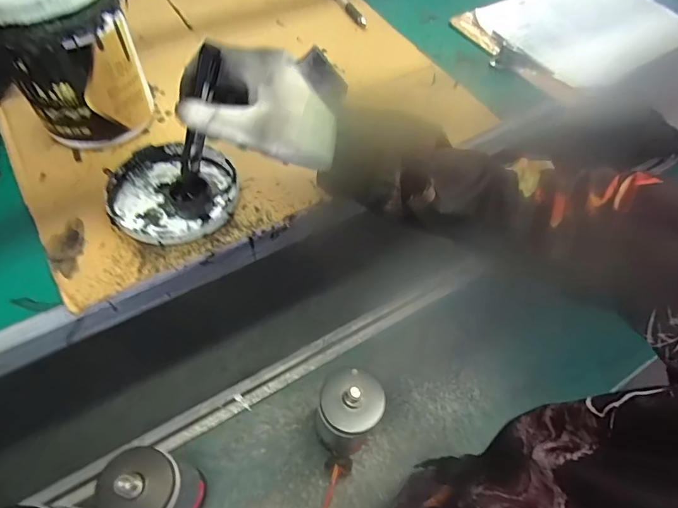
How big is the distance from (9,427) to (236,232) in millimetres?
546

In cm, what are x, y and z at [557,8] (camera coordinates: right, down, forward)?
(36.6, -41.1, 71.8)

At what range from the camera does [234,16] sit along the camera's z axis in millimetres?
627

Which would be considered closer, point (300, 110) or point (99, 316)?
point (300, 110)

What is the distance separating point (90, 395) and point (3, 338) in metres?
0.400

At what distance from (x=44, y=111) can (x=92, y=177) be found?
2.82 inches

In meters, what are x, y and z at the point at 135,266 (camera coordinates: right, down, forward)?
(-0.177, 0.011, 0.372)

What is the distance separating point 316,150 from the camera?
1.080 feet

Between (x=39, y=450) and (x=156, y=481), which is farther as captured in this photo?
(x=39, y=450)

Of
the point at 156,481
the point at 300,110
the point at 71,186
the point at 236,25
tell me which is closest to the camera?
the point at 300,110

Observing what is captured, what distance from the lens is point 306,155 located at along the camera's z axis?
329 mm

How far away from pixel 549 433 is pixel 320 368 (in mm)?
458

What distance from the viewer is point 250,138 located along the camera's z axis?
311 mm

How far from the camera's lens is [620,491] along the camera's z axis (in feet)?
0.821

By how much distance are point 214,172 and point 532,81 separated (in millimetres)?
436

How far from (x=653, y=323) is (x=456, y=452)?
19.28 inches

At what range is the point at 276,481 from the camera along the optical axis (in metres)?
0.649

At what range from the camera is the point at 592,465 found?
0.279 m

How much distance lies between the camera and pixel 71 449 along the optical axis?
67.9cm

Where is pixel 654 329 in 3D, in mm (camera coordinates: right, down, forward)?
(214, 51, 289)

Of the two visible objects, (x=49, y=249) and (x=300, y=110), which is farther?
(x=49, y=249)

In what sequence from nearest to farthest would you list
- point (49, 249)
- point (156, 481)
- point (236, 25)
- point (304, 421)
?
point (49, 249), point (156, 481), point (236, 25), point (304, 421)

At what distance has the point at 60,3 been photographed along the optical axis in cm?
33.9
